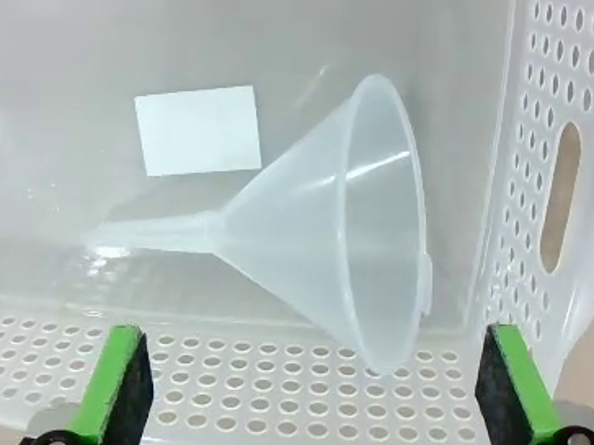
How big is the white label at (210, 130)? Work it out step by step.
Real size ≈ 5.0 cm
Edges: (141, 137), (256, 127)
Apparent size = √((256 - 141)² + (137 - 127)²) = 115 px
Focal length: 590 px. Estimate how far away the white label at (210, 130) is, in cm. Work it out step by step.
Depth = focal length · real size / apparent size = 590 · 5.0 / 115 = 25.7 cm
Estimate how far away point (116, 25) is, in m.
0.232
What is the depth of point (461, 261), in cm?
26.1
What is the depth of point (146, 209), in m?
0.261
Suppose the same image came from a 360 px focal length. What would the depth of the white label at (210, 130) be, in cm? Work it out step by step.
Depth = focal length · real size / apparent size = 360 · 5.0 / 115 = 15.7 cm
